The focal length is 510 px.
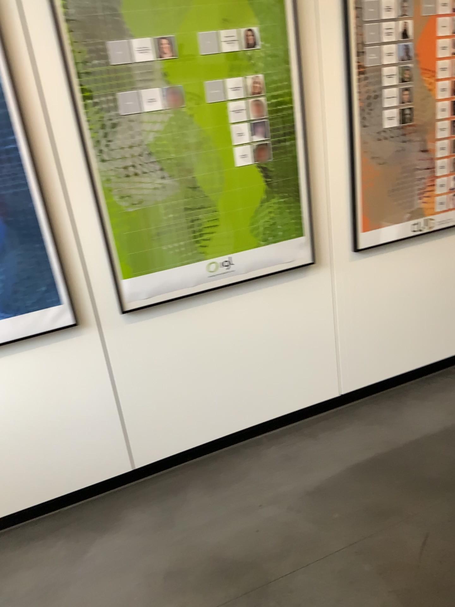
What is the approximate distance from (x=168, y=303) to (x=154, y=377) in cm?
34

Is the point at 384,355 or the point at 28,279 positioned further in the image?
the point at 384,355

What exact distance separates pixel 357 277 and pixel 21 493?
6.00ft

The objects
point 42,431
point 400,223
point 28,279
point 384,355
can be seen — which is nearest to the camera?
point 28,279

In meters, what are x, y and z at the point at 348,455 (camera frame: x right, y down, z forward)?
(0.56, 0.73, 2.34)

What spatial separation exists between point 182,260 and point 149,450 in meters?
0.92

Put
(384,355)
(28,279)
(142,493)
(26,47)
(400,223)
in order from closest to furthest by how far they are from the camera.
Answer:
1. (26,47)
2. (28,279)
3. (142,493)
4. (400,223)
5. (384,355)

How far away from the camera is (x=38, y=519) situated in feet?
7.27

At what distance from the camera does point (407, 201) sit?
247 centimetres

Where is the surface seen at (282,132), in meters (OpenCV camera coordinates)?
(0.23, -0.69, 2.12)

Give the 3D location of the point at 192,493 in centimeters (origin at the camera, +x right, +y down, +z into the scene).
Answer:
(-15, 87, 225)

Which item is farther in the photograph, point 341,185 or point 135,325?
point 341,185

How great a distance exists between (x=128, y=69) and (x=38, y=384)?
1.27 meters

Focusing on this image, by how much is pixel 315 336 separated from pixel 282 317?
0.23 m

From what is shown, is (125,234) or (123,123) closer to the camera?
(123,123)

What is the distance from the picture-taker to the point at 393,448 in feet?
7.67

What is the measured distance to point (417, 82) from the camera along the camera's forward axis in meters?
2.29

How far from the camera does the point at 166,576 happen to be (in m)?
1.86

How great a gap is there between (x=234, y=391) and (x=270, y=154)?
3.63 ft

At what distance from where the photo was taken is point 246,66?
1.98 meters

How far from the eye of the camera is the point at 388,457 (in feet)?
7.50

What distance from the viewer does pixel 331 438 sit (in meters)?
2.46

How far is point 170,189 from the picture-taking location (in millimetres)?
2008
